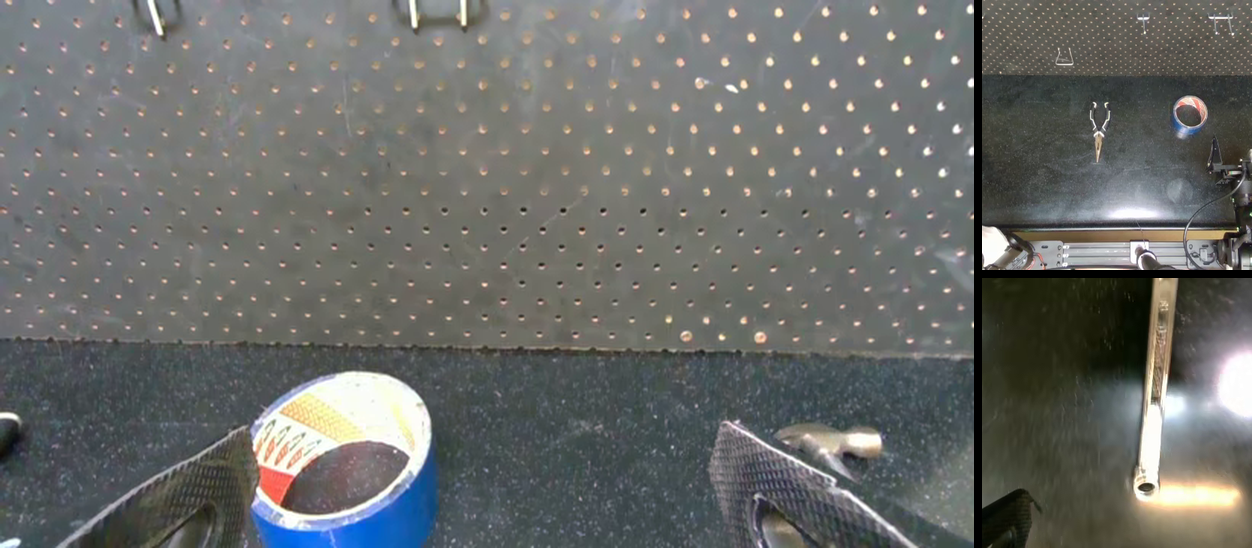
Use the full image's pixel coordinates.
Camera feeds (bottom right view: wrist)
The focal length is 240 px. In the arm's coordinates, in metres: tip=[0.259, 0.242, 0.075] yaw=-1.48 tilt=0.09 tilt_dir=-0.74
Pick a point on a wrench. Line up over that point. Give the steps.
Wrench: at (1155, 390)
Going straight down, the gripper lands at: (1142, 426)
Offset right in the picture ≈ 0.008 m
Offset up in the picture ≈ 0.023 m
Picture right, in the arm's axes = (cos(yaw), sin(yaw)) = (cos(-1.48), sin(-1.48)) = (0.091, -0.996)
Picture up, in the arm's axes = (-sin(yaw), cos(yaw)) = (0.996, 0.091)
Move = offset right · picture right + offset up · picture up = 0.008 · (0.091, -0.996) + 0.023 · (0.996, 0.091) = (0.024, -0.006) m
Goal = tip + move = (0.259, 0.242) + (0.024, -0.006) = (0.283, 0.236) m
Distance to move = √(0.024² + (-0.006)²) = 0.025 m
Lined up already (within 0.02 m)? 0.025 ≥ 0.02, so no
